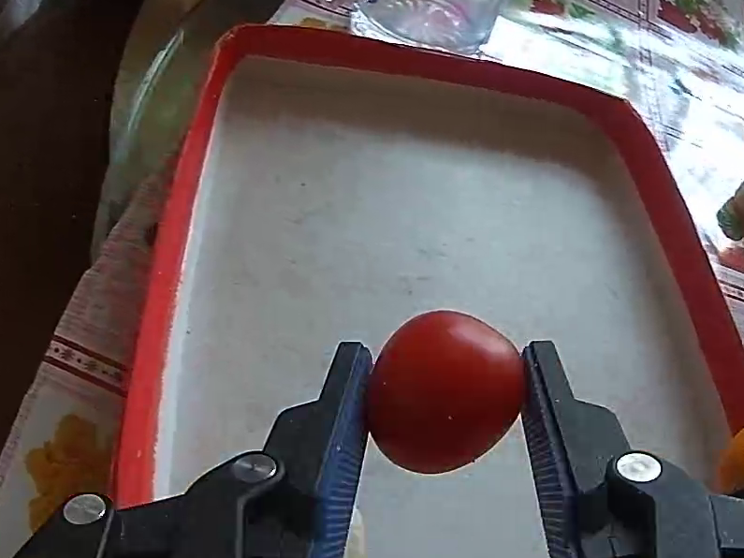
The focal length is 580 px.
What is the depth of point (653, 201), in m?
0.262
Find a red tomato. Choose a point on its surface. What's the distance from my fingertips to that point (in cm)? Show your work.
Where the fingertips would meet: pixel (442, 359), depth ≈ 13.1 cm
Red tomato: pixel (449, 379), depth ≈ 10.4 cm
Forward = object depth - fingertip depth = 10.4 - 13.1 = -2.7 cm
Right of the fingertips ≈ 0.1 cm
Down from the fingertips ≈ -0.3 cm
Total distance = √(forward² + right² + down²) = √((-2.7)² + 0.1² + (-0.3)²) = 2.7 cm
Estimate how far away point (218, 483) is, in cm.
7.4
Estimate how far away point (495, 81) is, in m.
0.275
